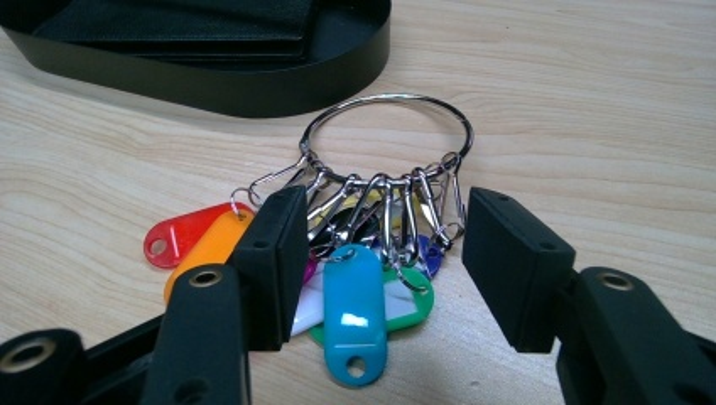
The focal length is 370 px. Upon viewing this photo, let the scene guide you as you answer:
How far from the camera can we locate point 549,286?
0.072 metres

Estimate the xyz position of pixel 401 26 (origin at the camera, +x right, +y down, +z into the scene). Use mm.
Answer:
(33, -134, 279)

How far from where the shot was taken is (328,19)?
11.13 inches

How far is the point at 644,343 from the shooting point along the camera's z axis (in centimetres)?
5.3

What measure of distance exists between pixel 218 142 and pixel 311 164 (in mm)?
64

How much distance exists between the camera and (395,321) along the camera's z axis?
0.129 meters

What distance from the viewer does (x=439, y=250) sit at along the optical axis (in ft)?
0.488

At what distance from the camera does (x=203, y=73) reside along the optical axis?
19.6cm

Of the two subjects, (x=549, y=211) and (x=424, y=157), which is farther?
(x=424, y=157)

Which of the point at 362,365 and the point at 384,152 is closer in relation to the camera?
the point at 362,365

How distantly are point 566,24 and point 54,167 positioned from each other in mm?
347

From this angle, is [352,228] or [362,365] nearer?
[362,365]

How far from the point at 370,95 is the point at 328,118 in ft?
0.109

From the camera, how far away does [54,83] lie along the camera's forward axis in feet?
0.810

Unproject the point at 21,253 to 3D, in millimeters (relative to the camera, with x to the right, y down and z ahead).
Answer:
(-148, 23, 161)

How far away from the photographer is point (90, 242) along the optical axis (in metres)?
0.163

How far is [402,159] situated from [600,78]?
0.478ft
